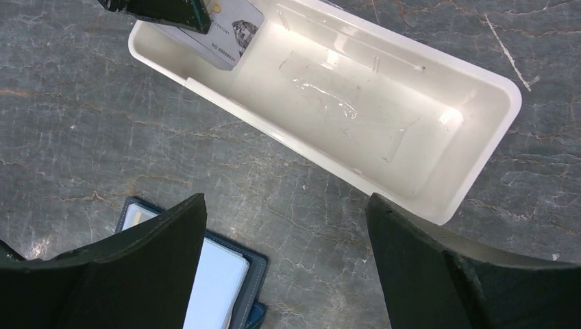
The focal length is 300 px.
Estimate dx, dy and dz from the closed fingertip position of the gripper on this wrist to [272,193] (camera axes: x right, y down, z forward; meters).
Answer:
(-0.013, 0.008, 0.116)

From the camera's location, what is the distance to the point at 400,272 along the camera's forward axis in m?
0.106

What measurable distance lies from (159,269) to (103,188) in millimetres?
265

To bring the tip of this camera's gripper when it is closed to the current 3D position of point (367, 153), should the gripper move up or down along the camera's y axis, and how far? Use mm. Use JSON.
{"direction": "up", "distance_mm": 26}

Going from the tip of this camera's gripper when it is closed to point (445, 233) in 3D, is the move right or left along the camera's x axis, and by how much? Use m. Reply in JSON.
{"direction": "right", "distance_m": 0.051}

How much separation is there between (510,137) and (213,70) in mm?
255

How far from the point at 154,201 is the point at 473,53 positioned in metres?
0.312

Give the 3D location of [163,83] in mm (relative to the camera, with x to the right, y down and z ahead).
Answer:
(-128, -83, 299)

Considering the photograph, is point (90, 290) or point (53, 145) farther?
point (53, 145)

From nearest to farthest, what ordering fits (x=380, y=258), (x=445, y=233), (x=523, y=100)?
(x=445, y=233)
(x=380, y=258)
(x=523, y=100)

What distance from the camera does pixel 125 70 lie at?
0.312 meters

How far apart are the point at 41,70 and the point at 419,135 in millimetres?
416

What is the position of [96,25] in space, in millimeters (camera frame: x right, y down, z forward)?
(-214, -156, 325)

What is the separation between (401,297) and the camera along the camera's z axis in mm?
105

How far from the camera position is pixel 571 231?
0.209m

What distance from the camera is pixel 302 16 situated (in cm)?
23.4

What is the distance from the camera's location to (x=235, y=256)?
25.8 cm

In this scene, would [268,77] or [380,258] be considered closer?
[380,258]

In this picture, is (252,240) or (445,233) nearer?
(445,233)

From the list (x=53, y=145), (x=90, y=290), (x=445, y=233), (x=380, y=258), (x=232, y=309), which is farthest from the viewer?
(x=53, y=145)

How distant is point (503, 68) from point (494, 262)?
223 millimetres

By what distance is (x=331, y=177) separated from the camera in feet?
0.829

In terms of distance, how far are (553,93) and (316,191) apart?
0.191m

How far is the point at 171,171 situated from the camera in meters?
0.292

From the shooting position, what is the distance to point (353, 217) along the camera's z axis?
247 mm

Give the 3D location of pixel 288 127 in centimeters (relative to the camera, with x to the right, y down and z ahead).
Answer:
(-0.1, -3.3, 25.9)

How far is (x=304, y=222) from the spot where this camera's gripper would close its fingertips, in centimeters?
11.3
